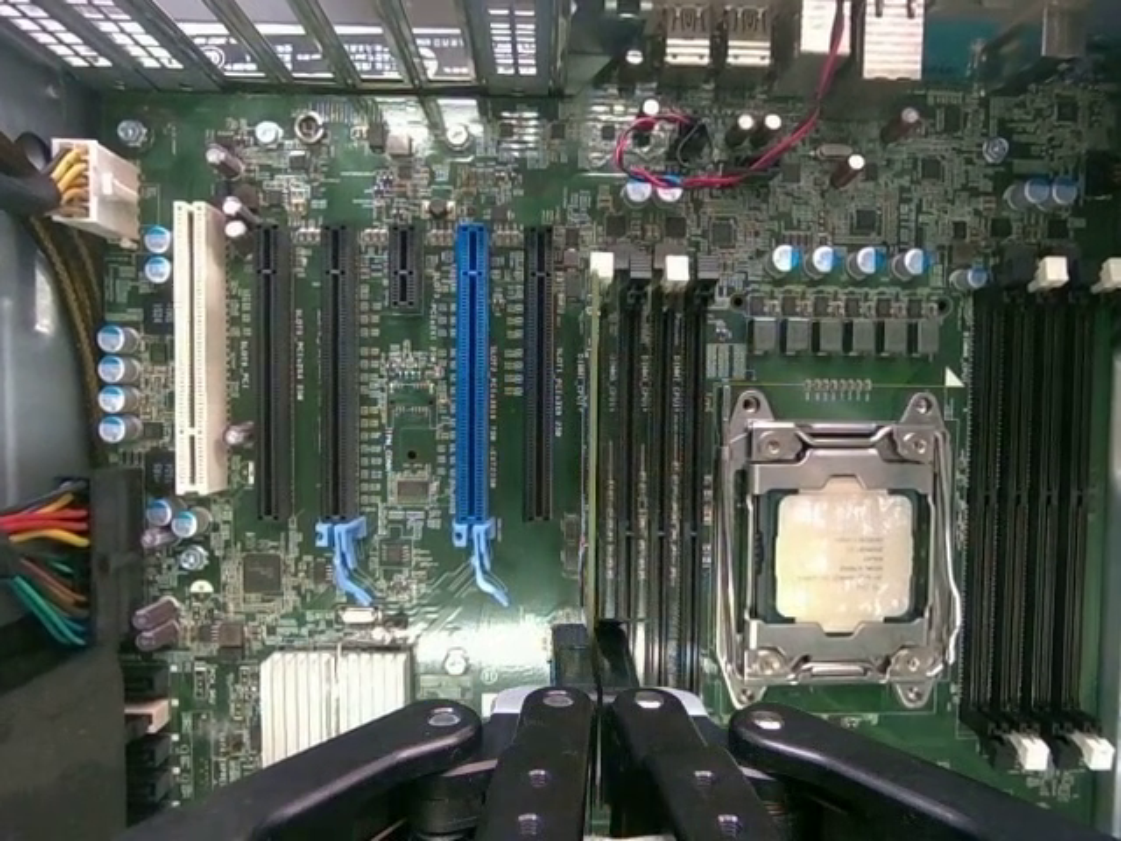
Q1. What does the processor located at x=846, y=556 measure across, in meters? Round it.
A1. roughly 0.04 m

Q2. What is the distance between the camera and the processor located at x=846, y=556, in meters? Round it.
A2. About 0.22 m from the camera.

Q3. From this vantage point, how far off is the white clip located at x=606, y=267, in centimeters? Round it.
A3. Its depth is about 20 cm.

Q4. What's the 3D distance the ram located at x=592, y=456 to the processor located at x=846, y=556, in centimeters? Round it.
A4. The distance is about 9 cm.

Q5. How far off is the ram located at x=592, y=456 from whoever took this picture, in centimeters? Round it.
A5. Its depth is about 21 cm.

